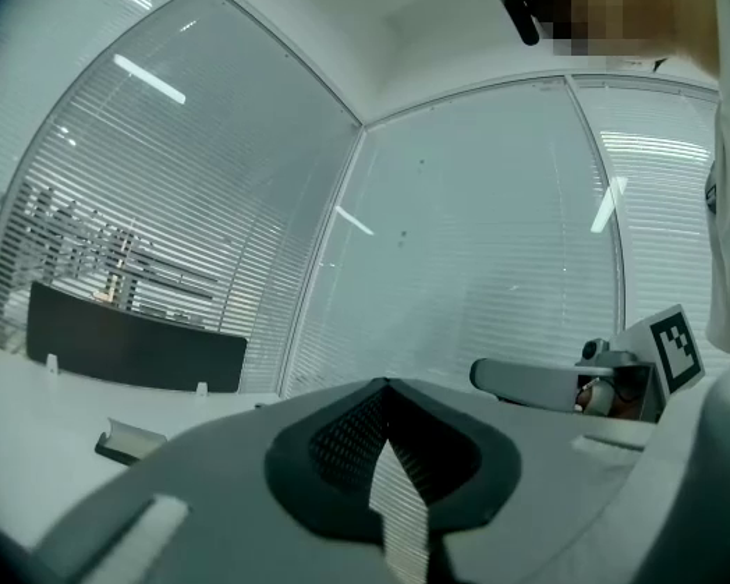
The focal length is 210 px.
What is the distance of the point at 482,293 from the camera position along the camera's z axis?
1.781ft

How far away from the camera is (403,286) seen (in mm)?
713

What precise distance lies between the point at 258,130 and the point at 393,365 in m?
1.08

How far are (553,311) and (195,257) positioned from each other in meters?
1.11

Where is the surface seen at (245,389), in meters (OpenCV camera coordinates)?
(-0.513, 0.419, 0.819)

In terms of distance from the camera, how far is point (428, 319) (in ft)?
2.06

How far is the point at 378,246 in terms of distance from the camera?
83.3 centimetres

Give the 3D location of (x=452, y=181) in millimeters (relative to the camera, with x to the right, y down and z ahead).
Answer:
(325, -418, 693)

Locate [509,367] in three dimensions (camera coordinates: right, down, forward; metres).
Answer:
(0.097, 0.053, 0.121)

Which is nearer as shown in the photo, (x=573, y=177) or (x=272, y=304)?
(x=573, y=177)

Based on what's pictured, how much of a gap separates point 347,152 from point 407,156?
442 millimetres

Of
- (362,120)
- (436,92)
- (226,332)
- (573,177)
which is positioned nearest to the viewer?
(573,177)

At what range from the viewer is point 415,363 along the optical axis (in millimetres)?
616

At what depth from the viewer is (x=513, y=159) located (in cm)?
55.6

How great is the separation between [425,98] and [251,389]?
1712mm

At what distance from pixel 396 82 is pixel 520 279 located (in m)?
1.71

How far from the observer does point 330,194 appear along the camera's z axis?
1078 millimetres

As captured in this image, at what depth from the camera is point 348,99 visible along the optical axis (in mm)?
1001

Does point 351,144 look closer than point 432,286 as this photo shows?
No

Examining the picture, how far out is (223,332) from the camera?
74.6 centimetres

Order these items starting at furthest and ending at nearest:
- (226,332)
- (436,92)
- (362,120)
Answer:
1. (362,120)
2. (436,92)
3. (226,332)

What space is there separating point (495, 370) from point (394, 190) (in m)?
0.90
